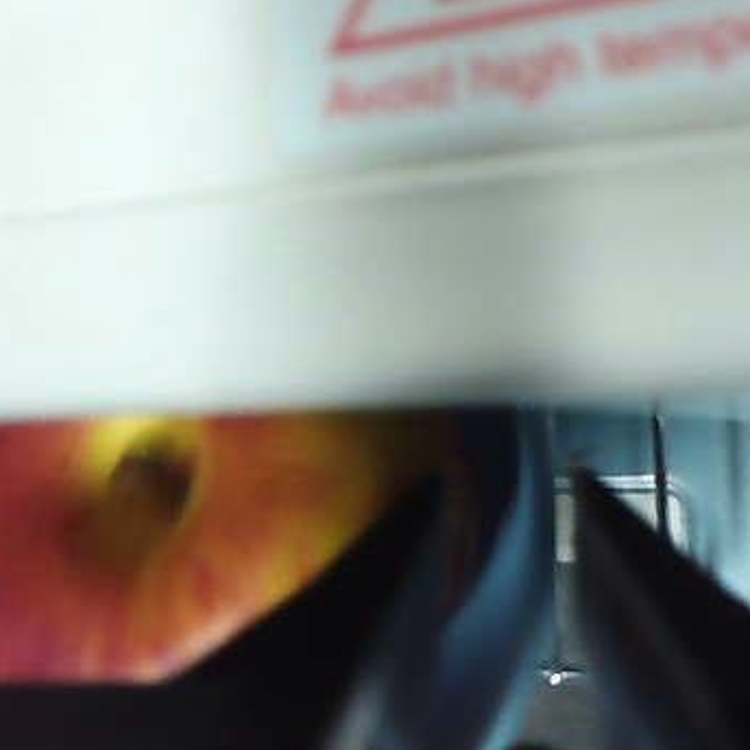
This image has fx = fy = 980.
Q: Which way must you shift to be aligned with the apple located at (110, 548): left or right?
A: Left.
